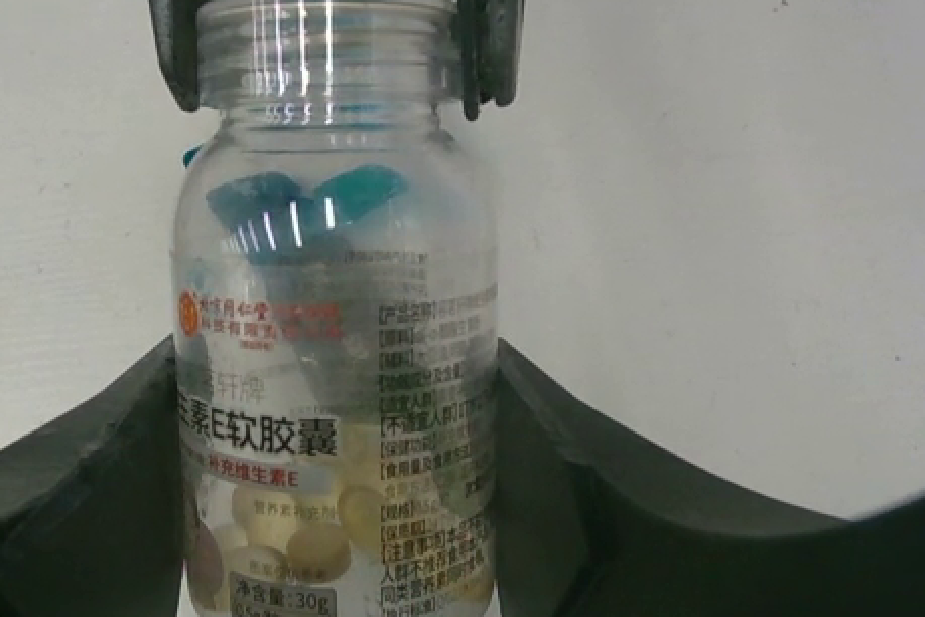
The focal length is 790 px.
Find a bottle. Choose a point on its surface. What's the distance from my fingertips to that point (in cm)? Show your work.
Where the fingertips would meet: pixel (342, 355), depth ~ 14.9 cm
Bottle: pixel (335, 295), depth ~ 10.0 cm
Ahead = object depth - fingertip depth = 10.0 - 14.9 = -4.9 cm
Right of the fingertips ~ 0.0 cm
Down from the fingertips ~ -1.3 cm
Total distance = sqrt(ahead**2 + right**2 + down**2) = sqrt((-4.9)**2 + 0.0**2 + (-1.3)**2) = 5.1 cm
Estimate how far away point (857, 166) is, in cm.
33.5
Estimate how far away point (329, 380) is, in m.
0.102
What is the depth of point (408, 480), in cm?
10.7
